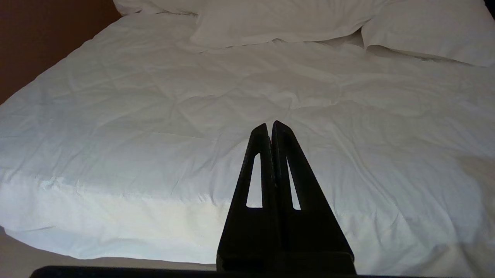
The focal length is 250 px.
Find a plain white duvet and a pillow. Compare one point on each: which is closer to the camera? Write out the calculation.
Plain white duvet: at (128, 124), depth ≈ 61.4 cm
Pillow: at (238, 22), depth ≈ 91.0 cm
Compare the depths: 61.4 < 91.0
Closer to the camera: plain white duvet
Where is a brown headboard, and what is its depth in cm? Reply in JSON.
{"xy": [47, 27], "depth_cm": 158.1}
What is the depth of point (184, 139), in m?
0.57
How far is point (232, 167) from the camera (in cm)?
51.4
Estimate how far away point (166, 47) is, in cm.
92.5
